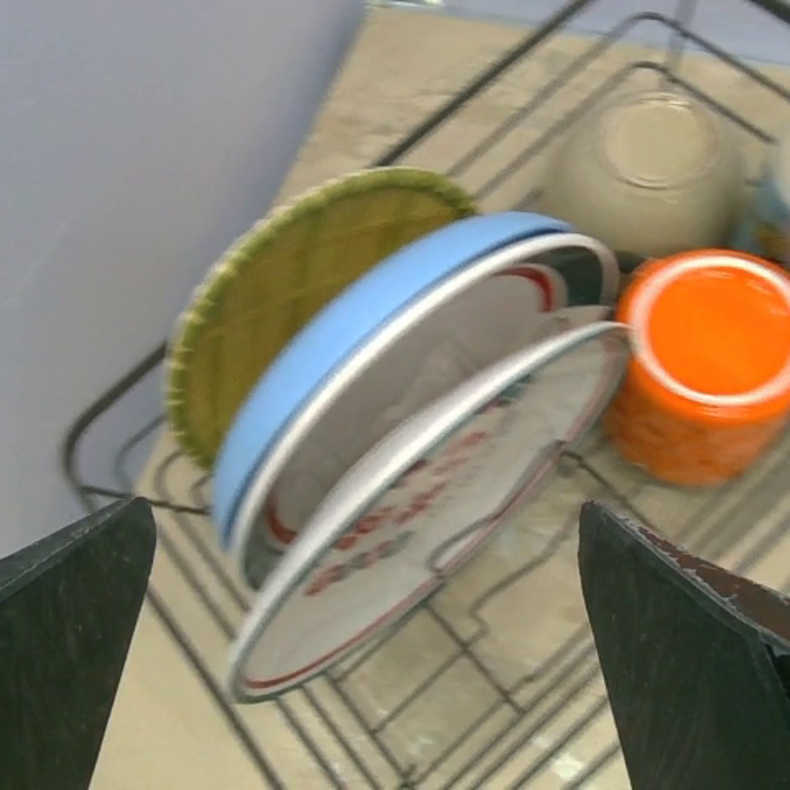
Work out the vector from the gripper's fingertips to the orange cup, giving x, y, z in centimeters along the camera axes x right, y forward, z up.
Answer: 14.3, 15.0, 6.0
